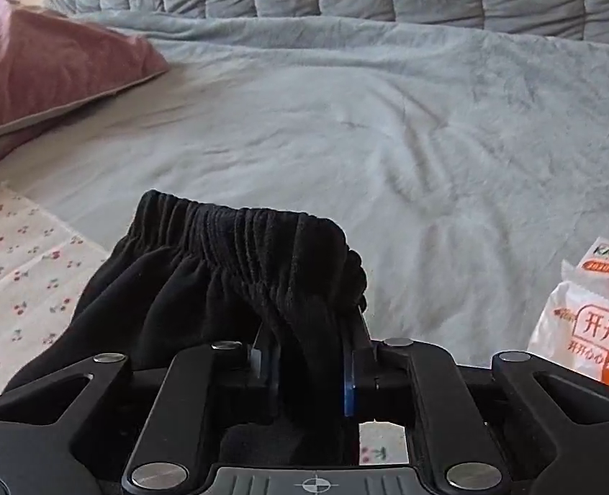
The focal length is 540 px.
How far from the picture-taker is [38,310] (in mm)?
380

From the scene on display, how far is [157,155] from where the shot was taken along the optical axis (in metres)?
0.575

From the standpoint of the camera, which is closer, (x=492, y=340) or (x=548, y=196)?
(x=492, y=340)

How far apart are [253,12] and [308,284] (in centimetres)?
84.0

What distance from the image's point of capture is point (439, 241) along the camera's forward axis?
0.389m

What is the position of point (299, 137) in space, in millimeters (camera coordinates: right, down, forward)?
(-5, -120, 574)

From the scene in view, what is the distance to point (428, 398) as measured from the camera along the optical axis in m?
0.076

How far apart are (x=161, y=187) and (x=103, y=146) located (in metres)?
0.162

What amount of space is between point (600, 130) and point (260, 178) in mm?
347

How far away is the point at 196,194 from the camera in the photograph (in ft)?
1.622

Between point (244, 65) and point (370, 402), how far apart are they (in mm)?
760

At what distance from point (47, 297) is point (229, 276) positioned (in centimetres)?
31.2

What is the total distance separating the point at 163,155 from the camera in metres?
0.573

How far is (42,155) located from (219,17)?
18.51 inches

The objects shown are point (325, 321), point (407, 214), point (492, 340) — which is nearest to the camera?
point (325, 321)

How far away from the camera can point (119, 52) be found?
2.542 ft

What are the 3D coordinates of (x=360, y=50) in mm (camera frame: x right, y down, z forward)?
(79, -279, 723)

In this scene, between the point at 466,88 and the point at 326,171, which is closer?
the point at 326,171

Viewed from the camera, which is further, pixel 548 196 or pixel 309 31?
pixel 309 31

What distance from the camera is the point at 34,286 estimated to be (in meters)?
0.404

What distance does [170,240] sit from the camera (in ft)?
0.500

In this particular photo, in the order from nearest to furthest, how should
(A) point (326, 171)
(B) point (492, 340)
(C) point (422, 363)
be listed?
1. (C) point (422, 363)
2. (B) point (492, 340)
3. (A) point (326, 171)

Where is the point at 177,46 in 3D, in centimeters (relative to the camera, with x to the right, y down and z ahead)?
(-23.9, -36.7, 92.3)
